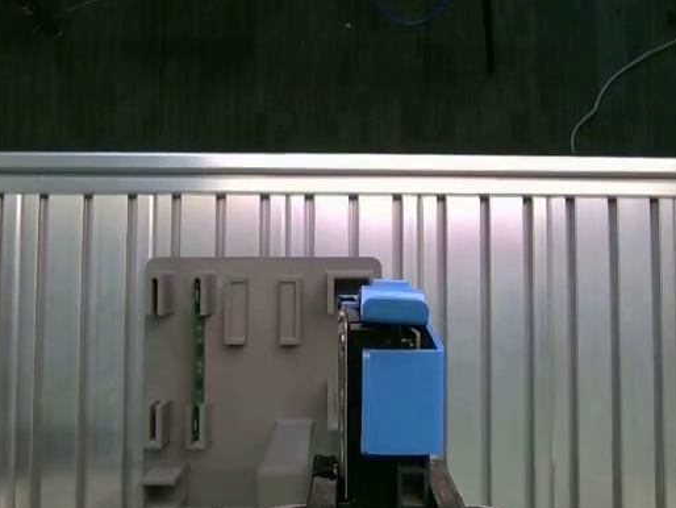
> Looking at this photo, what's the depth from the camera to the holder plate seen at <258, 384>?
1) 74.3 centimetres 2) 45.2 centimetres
2
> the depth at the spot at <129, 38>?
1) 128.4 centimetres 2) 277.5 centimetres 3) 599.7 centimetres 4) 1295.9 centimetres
1
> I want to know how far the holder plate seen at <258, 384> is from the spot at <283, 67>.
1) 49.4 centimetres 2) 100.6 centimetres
2
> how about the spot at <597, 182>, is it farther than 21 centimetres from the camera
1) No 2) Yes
2
